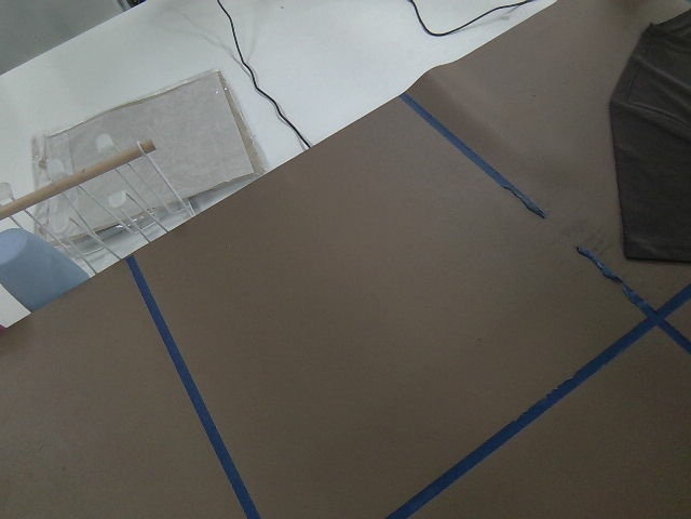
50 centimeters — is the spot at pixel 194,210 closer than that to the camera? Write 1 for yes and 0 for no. 0
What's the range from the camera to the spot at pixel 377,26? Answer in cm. ~91.4 centimeters
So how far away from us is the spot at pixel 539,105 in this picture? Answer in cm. ~62.2 centimeters
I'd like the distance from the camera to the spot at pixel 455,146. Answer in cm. ~61.0 centimeters
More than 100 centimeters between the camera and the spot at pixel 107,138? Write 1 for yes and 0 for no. 0
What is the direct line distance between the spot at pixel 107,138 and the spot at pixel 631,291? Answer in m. ~0.814 meters
